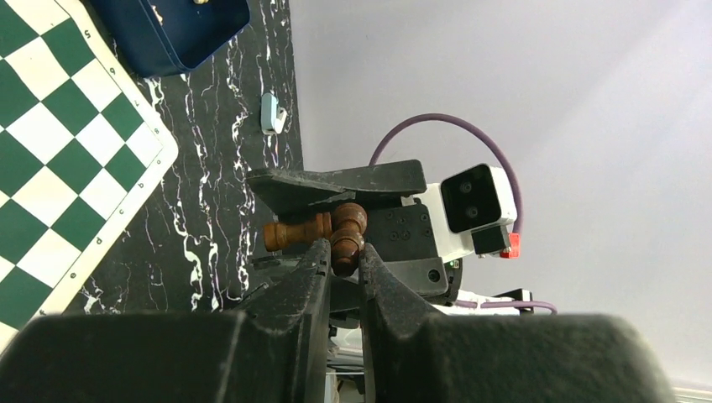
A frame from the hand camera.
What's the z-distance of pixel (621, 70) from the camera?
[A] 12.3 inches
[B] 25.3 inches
B

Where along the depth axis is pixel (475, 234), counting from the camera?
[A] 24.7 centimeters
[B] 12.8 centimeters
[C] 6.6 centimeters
A

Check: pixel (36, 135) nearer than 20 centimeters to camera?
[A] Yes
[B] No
B

